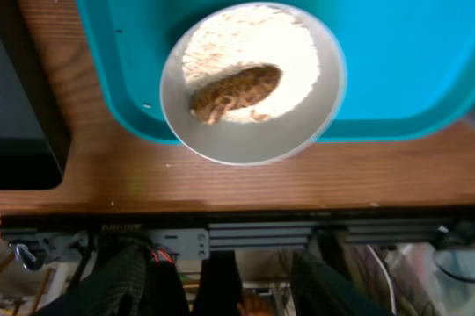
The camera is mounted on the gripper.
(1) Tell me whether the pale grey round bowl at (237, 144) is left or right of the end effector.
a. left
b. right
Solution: b.
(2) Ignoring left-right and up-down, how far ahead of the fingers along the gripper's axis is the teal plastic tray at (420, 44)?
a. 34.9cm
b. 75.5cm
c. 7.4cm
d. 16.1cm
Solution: d.
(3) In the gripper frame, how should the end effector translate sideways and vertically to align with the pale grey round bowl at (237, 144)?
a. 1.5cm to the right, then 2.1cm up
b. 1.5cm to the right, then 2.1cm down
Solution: b.
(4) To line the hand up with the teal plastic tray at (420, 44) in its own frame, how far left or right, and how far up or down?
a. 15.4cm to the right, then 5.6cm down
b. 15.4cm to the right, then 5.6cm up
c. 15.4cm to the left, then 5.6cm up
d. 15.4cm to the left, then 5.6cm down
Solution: b.
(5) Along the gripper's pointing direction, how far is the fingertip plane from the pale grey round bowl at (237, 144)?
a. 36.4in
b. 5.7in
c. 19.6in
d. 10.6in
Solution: b.
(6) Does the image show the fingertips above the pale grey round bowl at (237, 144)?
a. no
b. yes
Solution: a.
